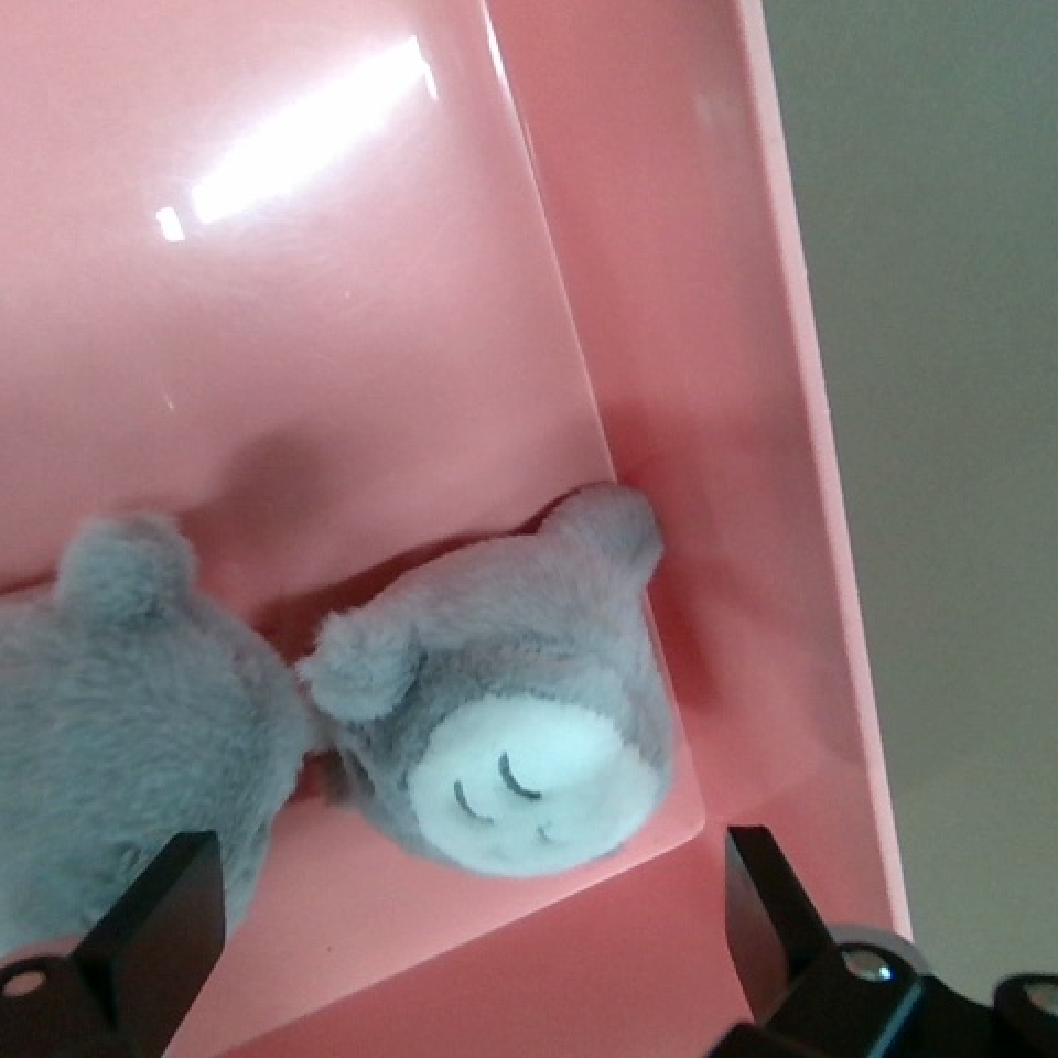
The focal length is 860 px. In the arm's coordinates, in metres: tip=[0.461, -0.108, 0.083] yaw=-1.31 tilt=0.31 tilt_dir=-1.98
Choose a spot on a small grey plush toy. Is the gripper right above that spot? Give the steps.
Small grey plush toy: at (492, 695)
Going straight down, the gripper lands at: (461, 803)
Gap right in the image: about 0.007 m
Gap up in the image: about 0.024 m
Image right, in the arm's axes = (cos(yaw), sin(yaw)) = (cos(-1.31), sin(-1.31)) = (0.258, -0.966)
Image up, in the arm's axes = (-sin(yaw), cos(yaw)) = (0.966, 0.258)
Move = gap right * image right + gap up * image up = 0.007 * (0.258, -0.966) + 0.024 * (0.966, 0.258) = (0.025, -0.001) m
Target = tip + move = (0.461, -0.108) + (0.025, -0.001) = (0.486, -0.109) m
Distance to move = sqrt(0.025^2 + (-0.001)^2) = 0.025 m
Lined up (within 0.02 m)? 0.025 >= 0.02, so no
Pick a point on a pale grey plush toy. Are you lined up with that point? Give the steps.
Pale grey plush toy: at (76, 721)
Going straight down, the gripper lands at: (461, 803)
Gap right in the image: about -0.073 m
Gap up in the image: about 0.021 m
Image right, in the arm's axes = (cos(yaw), sin(yaw)) = (cos(-1.31), sin(-1.31)) = (0.258, -0.966)
Image up, in the arm's axes = (-sin(yaw), cos(yaw)) = (0.966, 0.258)
Move = gap right * image right + gap up * image up = -0.073 * (0.258, -0.966) + 0.021 * (0.966, 0.258) = (0.001, 0.076) m
Target = tip + move = (0.461, -0.108) + (0.001, 0.076) = (0.462, -0.032) m
Distance to move = sqrt(0.001^2 + 0.076^2) = 0.076 m
Lined up (within 0.02 m)? 0.076 >= 0.02, so no
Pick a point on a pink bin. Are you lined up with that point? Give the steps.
Pink bin: at (327, 281)
Going straight down, the gripper lands at: (461, 803)
Gap right in the image: about -0.016 m
Gap up in the image: about 0.103 m
Image right, in the arm's axes = (cos(yaw), sin(yaw)) = (cos(-1.31), sin(-1.31)) = (0.258, -0.966)
Image up, in the arm's axes = (-sin(yaw), cos(yaw)) = (0.966, 0.258)
Move = gap right * image right + gap up * image up = -0.016 * (0.258, -0.966) + 0.103 * (0.966, 0.258) = (0.095, 0.042) m
Target = tip + move = (0.461, -0.108) + (0.095, 0.042) = (0.556, -0.066) m
Distance to move = sqrt(0.095^2 + 0.042^2) = 0.104 m
Lined up (within 0.02 m)? 0.104 >= 0.02, so no
